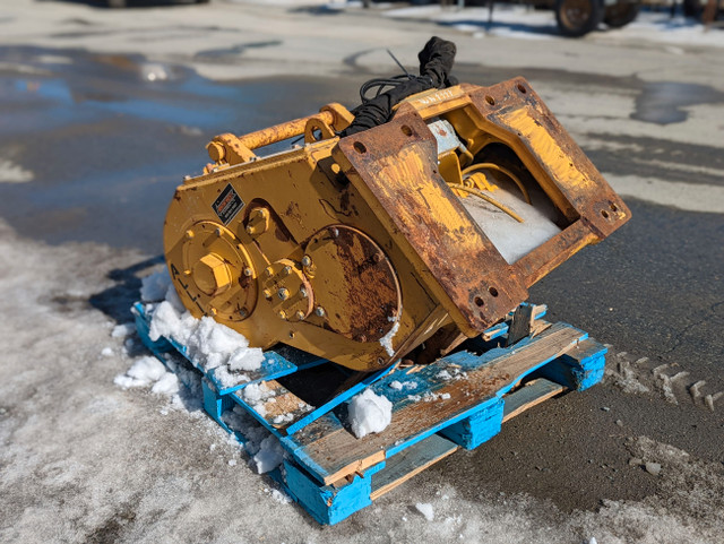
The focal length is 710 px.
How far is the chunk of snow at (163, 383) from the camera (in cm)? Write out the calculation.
Endpoints: (151, 387), (179, 387)
Actual size ≈ 14.1 cm
Apparent size = 179 - 151 = 28 px
Distance = focal length * actual size / apparent size = 710 * 14.1 / 28 = 357.5 cm
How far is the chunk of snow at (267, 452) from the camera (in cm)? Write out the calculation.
Endpoints: (255, 468), (284, 449)
Actual size ≈ 14.3 cm
Apparent size = sqrt((284 - 255)^2 + (468 - 449)^2) = 35 px
Distance = focal length * actual size / apparent size = 710 * 14.3 / 35 = 290.1 cm
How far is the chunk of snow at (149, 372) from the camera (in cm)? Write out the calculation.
Endpoints: (134, 380), (156, 358)
Actual size ≈ 16.0 cm
Apparent size = sqrt((156 - 134)^2 + (380 - 358)^2) = 31 px
Distance = focal length * actual size / apparent size = 710 * 16.0 / 31 = 366.5 cm
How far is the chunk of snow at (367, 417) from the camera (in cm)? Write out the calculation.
Endpoints: (365, 390), (365, 436)
Actual size ≈ 18.4 cm
Apparent size = 436 - 390 = 46 px
Distance = focal length * actual size / apparent size = 710 * 18.4 / 46 = 284.0 cm
